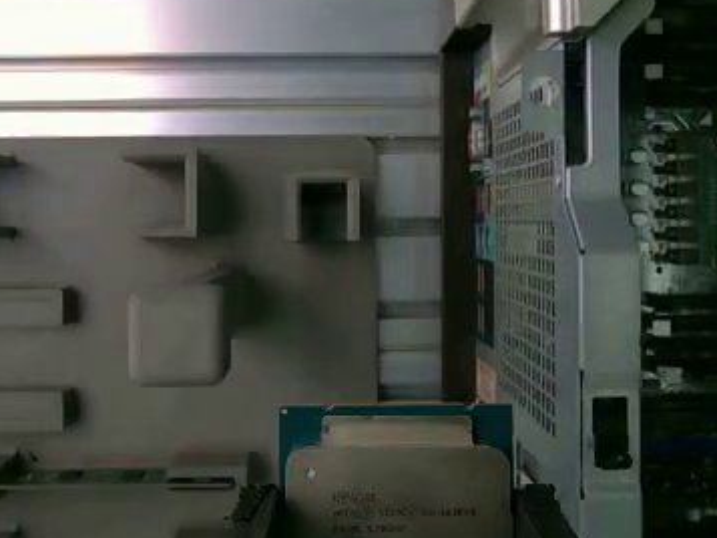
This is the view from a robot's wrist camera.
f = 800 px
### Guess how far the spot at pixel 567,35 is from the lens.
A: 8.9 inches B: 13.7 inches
A

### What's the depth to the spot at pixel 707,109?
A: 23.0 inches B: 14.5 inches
B

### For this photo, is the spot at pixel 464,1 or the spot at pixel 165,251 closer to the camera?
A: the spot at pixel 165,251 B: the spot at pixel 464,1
B

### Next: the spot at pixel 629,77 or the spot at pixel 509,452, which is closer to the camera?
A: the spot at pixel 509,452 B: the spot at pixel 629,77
A

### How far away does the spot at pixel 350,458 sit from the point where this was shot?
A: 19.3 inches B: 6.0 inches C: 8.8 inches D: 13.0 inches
B

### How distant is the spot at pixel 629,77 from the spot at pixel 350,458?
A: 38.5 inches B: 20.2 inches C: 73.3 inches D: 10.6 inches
D

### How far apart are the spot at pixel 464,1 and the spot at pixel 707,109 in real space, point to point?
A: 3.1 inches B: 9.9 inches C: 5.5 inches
C

